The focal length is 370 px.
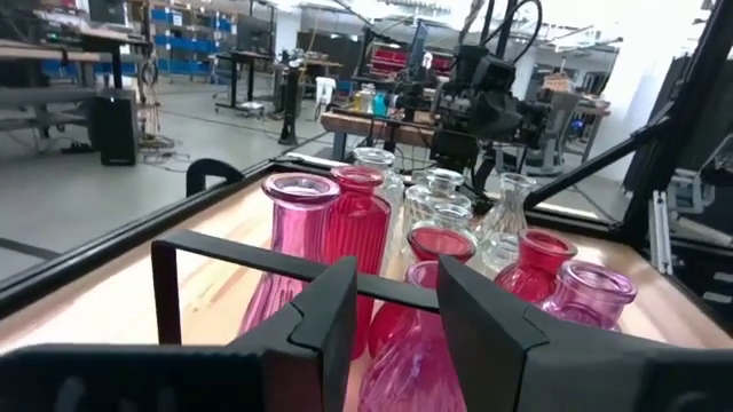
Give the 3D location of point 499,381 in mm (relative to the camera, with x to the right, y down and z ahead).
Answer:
(24, 32, 69)

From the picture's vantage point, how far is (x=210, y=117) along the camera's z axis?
527.3cm

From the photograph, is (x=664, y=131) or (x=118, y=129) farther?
(x=118, y=129)

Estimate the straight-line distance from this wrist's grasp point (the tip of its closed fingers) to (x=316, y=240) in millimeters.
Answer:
68

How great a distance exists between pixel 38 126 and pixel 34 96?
1.136 feet

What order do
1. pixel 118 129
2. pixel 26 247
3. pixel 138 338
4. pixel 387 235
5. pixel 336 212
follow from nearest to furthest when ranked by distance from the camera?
pixel 336 212 → pixel 387 235 → pixel 138 338 → pixel 26 247 → pixel 118 129

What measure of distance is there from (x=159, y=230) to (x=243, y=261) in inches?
17.10

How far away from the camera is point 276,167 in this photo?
81.3 centimetres

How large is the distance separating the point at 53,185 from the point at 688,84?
11.433 feet

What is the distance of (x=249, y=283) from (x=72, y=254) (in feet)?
0.599

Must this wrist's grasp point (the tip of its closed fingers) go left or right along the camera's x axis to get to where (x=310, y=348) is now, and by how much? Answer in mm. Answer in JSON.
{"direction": "left", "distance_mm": 19}

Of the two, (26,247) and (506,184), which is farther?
(26,247)

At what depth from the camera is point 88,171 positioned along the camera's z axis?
9.869 ft

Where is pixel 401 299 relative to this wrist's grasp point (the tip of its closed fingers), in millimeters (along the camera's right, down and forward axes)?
(0, 10, 8)

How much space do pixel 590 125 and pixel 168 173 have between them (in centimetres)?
488.6

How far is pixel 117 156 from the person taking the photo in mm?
3286

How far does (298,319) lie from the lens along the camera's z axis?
67 mm

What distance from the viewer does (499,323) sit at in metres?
0.067

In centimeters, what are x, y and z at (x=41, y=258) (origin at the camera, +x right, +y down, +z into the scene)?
(-163.6, 24.4, 183.3)

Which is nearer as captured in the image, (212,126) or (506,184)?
(506,184)

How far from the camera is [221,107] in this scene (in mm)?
5673

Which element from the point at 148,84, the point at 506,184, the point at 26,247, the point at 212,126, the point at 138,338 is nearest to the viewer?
the point at 138,338

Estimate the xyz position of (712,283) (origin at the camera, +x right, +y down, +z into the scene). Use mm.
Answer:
(654, 141, 699)

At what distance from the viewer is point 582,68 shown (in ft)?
14.883

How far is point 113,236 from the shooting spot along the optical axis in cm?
43.5

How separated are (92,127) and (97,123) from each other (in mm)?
62

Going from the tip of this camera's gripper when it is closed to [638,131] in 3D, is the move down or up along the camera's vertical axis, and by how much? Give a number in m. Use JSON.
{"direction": "up", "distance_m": 0.167}
